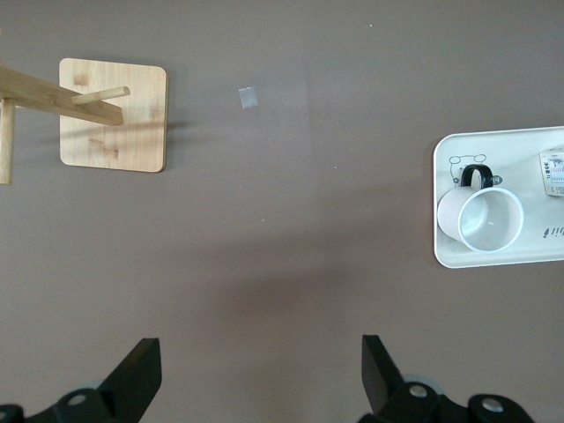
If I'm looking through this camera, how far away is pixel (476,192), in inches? 18.5 inches.
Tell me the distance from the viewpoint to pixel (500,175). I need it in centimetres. 55.0 centimetres.
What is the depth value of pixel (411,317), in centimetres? 58.3 centimetres.
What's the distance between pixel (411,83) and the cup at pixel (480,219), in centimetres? 25.0 centimetres.
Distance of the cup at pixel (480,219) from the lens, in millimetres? 561 millimetres.
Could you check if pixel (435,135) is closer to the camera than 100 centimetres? Yes.
